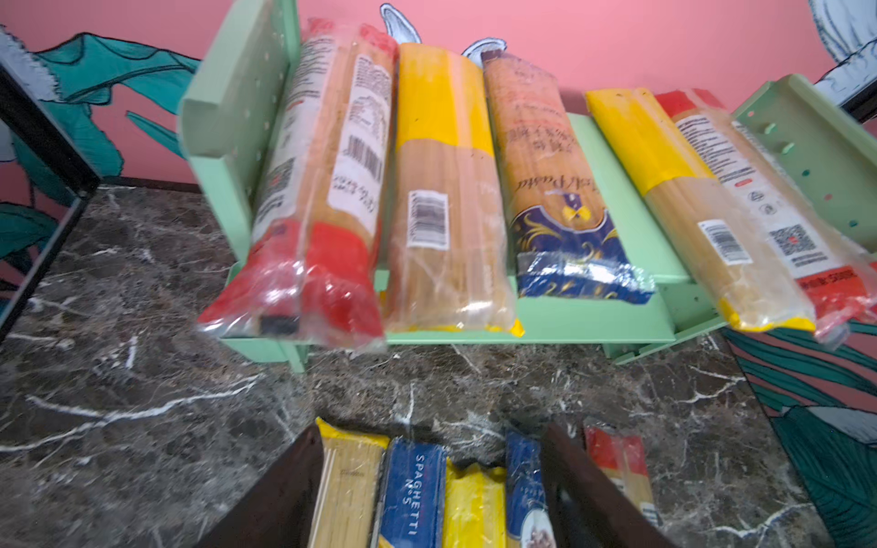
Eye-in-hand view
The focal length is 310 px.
Q1. A list sorted from nearest to farthest from the camera puts the red-ended pasta packet at (299,293) before the blue packet at (412,518). Is that order correct or wrong? Format: JSON
A1. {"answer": "correct"}

Q2. Starting a slow upward pan at the bottom of the picture, which would a viewer see before the other: the red-ended pasta packet at (299,293) or the blue packet at (412,518)? Format: JSON
A2. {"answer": "the blue packet"}

